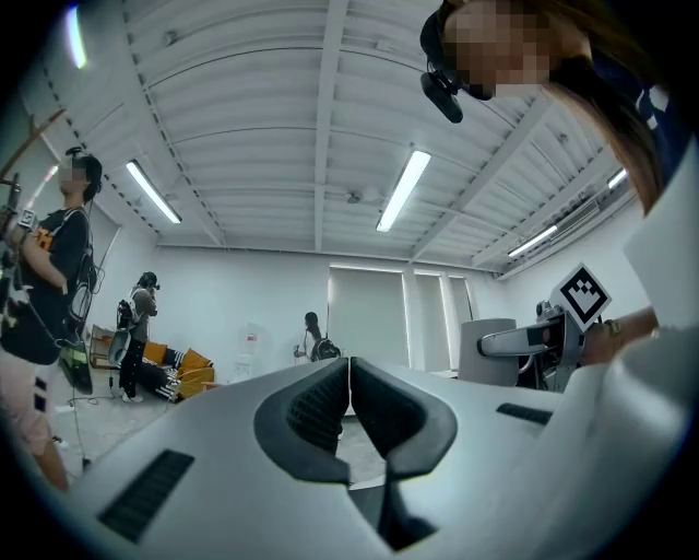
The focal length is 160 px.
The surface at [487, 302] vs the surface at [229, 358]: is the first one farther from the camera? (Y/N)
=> Y.
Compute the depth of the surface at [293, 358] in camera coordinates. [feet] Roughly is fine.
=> 9 ft.
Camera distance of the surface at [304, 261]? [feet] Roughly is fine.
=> 11 ft.
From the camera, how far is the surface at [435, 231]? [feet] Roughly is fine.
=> 9 ft.
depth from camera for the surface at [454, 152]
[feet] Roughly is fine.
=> 5 ft.
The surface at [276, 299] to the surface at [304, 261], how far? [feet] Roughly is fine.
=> 3 ft.
